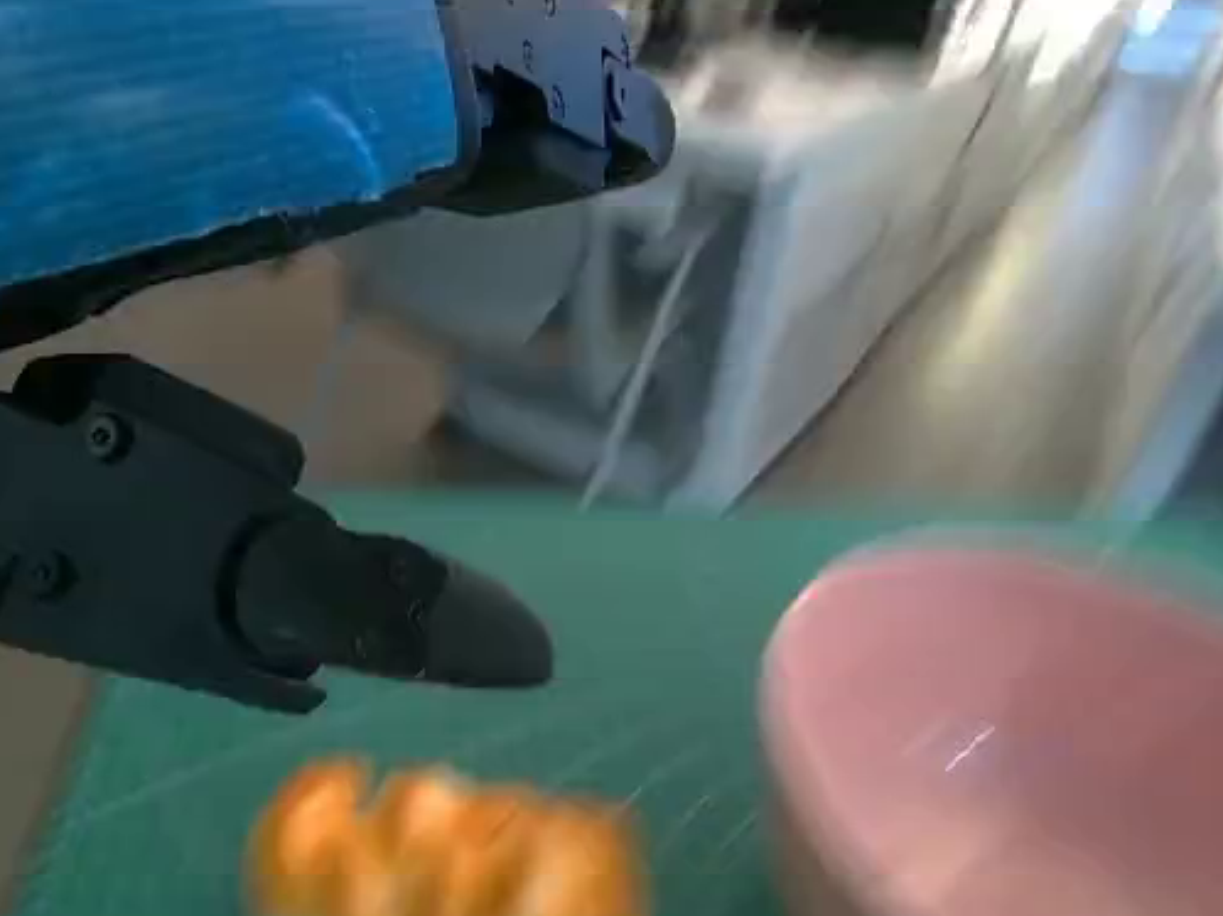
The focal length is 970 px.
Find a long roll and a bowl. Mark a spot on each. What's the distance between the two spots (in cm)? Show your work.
Long roll: at (440, 892), depth ≈ 24.6 cm
Bowl: at (1037, 764), depth ≈ 31.9 cm
Offset across the image ≈ 19.7 cm
Depth offset = 31.9 - 24.6 = 7.3 cm
Straight-line distance = sqrt(offset across the image^2 + depth offset^2) = sqrt(19.7^2 + 7.3^2) = 21.0 cm
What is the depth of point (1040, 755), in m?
0.32
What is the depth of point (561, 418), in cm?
148.7
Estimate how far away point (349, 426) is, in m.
1.65
